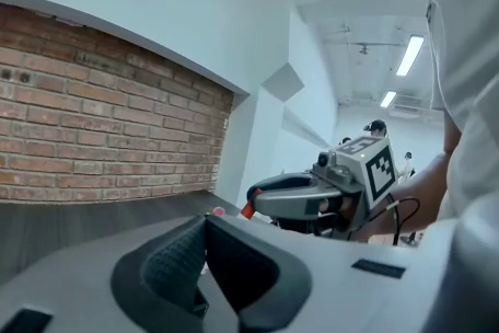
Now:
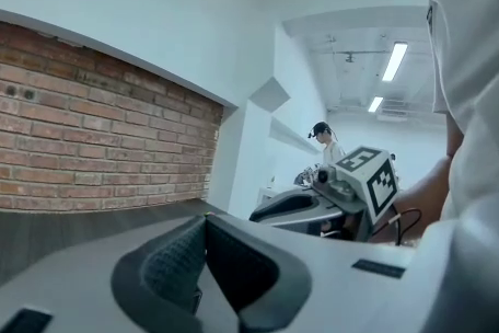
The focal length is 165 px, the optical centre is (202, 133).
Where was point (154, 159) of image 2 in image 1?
[159, 148]
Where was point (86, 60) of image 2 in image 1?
[87, 40]
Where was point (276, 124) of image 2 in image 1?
[288, 114]
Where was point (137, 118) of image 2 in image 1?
[141, 103]
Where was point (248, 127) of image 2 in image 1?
[260, 116]
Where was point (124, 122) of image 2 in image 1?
[126, 107]
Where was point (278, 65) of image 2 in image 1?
[292, 51]
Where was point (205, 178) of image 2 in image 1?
[213, 168]
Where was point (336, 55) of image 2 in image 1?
[350, 46]
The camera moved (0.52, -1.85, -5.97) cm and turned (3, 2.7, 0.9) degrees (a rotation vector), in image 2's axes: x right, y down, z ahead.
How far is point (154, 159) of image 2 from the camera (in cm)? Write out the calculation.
Match in image 1: (159, 148)
Lens distortion: small
With the camera's turn undone = (159, 148) rotated by (-3, -2.7, -0.9) degrees = (151, 158)
Shift in x = 151 − 154 = -3 px, too small to triangulate
Depth by eye ≈ 81.0 cm
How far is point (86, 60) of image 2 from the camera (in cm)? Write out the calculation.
Match in image 1: (87, 40)
Lens distortion: too large to triangulate
Depth by eye ≈ 54.1 cm
